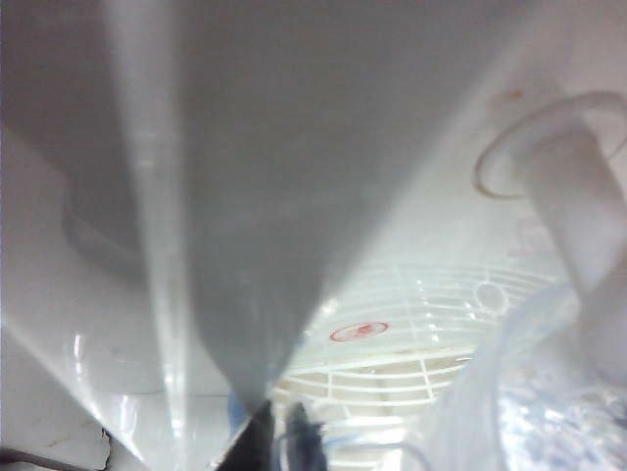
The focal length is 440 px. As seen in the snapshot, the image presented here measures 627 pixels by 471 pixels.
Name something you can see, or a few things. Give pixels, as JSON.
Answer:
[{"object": "drip grille", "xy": [392, 338]}, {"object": "mug", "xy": [528, 402]}]

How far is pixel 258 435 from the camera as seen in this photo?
83 mm
